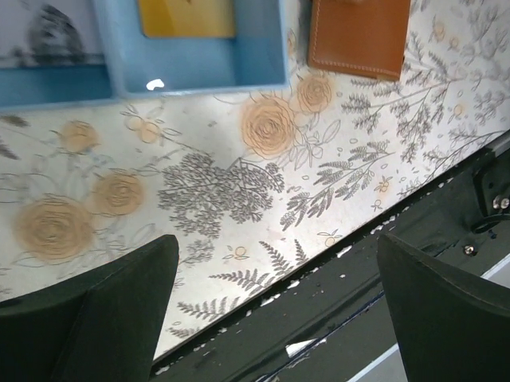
### If the next step is grabbing the gold-orange credit card seen at (173,17), which way, right or left in the camera image, should the gripper head?
Left

### Which side should I shove the card holder seen at (358,28) from, right or left, so it slides out of the frame across the more distant side edge?
Right

### If the robot turned its wrist camera as little as possible so that the card holder seen at (358,28) just slipped out of view, would it turn left or right?
Left

